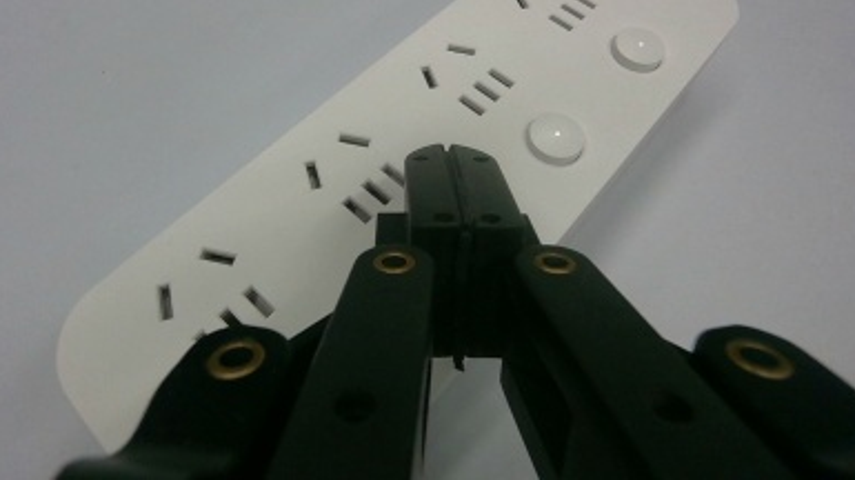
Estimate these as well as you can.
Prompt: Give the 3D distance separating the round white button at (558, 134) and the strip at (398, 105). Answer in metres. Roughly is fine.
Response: approximately 0.04 metres

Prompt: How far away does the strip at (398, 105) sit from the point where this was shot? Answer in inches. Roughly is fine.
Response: approximately 5 inches

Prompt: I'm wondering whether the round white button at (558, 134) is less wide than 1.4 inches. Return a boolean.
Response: true

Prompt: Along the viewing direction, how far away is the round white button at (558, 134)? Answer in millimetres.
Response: approximately 123 millimetres

